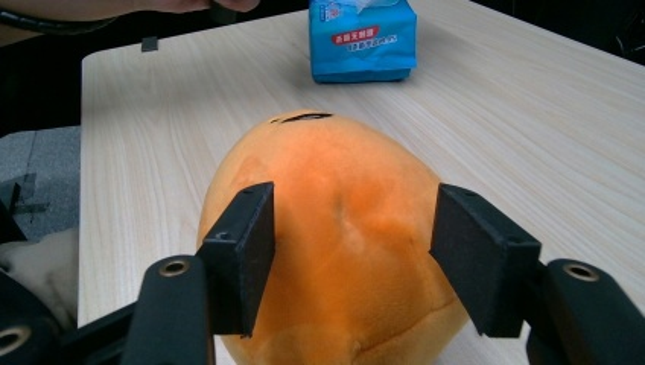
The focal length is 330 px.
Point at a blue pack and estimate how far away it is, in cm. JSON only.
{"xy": [361, 29], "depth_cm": 33.3}
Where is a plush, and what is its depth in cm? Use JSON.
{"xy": [361, 304], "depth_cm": 8.8}
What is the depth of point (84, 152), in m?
0.294
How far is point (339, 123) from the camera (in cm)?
12.5
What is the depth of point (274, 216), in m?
0.096
